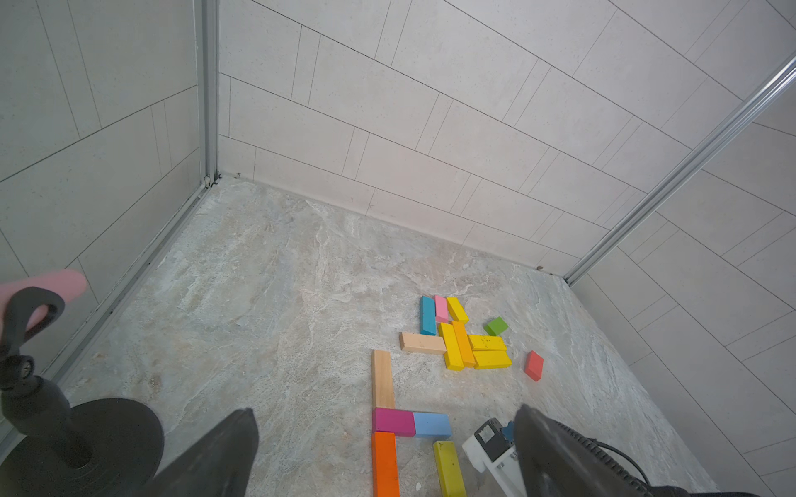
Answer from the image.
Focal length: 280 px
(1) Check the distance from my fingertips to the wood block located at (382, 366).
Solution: about 0.35 metres
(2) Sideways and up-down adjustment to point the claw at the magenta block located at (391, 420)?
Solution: 0.01 metres right, 0.27 metres down
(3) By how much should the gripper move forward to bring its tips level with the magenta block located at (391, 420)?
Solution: about 0.19 metres
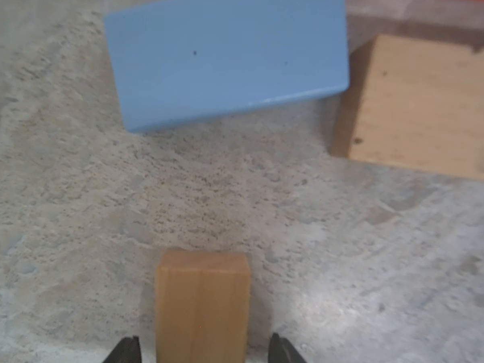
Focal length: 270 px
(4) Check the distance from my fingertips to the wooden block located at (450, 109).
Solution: about 0.10 metres
